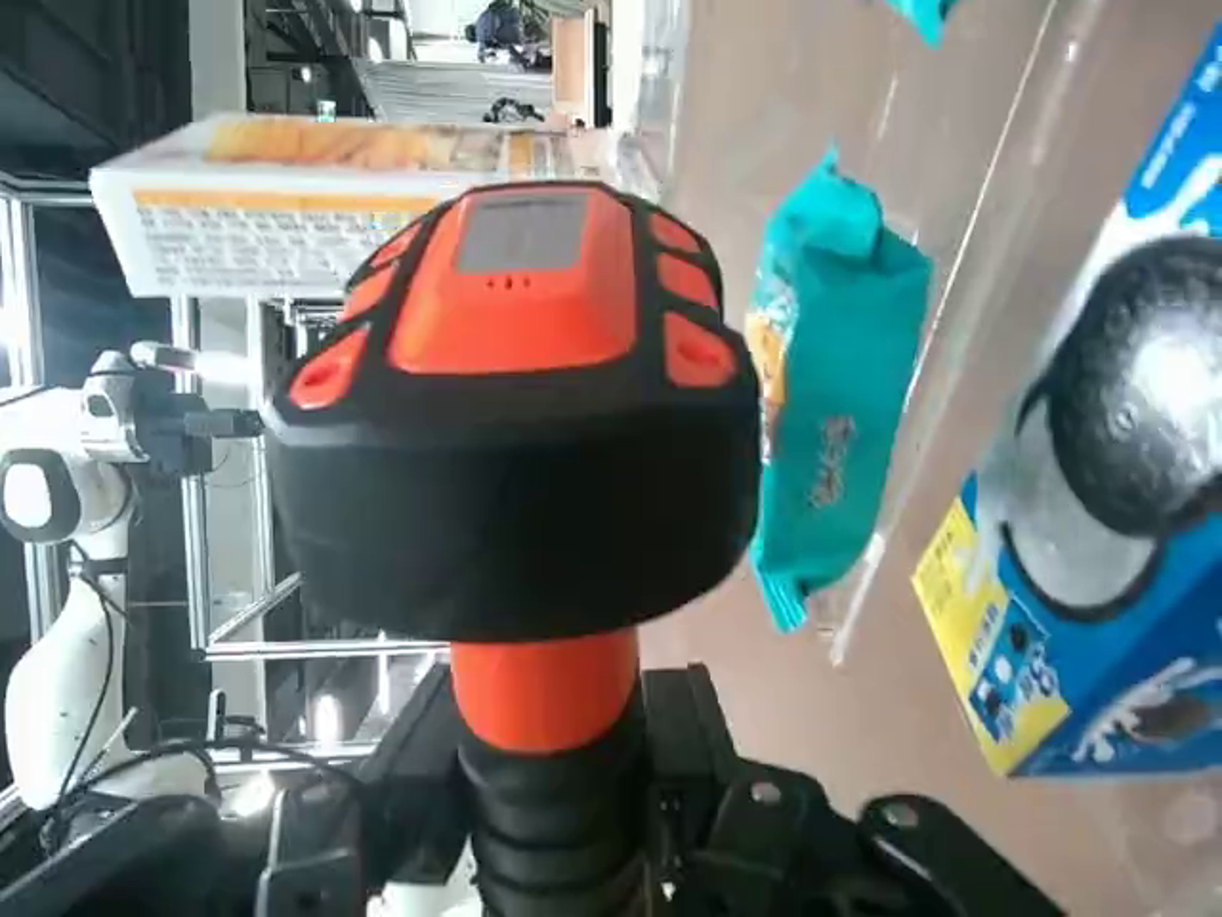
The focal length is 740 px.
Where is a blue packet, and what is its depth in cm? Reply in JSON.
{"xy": [842, 285], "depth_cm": 17.0}
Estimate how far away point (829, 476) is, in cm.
19.7
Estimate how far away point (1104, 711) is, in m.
0.14
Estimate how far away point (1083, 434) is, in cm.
14.2
